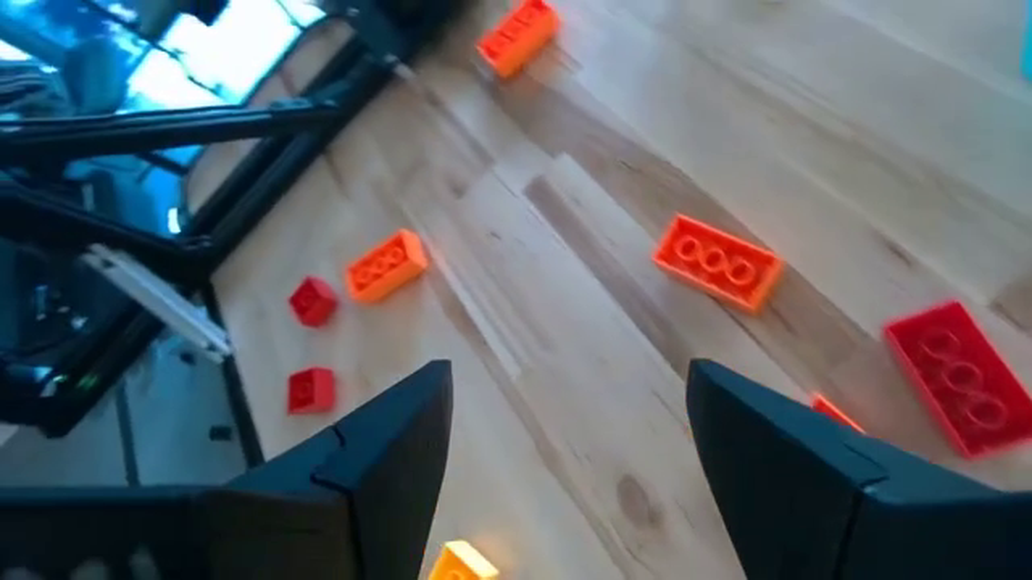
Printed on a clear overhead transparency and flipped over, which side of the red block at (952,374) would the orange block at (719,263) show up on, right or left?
right

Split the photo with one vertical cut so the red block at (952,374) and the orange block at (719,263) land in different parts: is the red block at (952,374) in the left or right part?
right

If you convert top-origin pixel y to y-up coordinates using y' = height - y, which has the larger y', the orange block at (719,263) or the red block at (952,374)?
the orange block

